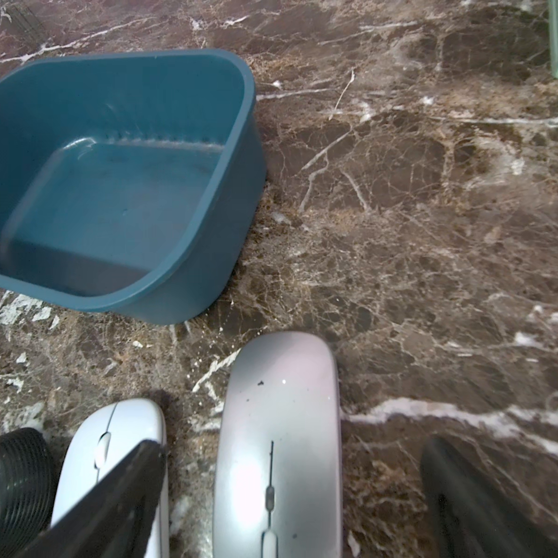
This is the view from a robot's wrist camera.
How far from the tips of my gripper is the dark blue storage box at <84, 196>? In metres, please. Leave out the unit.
0.273
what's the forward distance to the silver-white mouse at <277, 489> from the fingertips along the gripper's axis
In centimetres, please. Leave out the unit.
1.9
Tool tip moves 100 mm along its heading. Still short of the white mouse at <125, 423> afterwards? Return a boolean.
false
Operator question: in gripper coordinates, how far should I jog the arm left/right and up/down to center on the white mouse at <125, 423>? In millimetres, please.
87 left, 49 down
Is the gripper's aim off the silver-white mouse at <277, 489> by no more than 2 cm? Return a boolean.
false
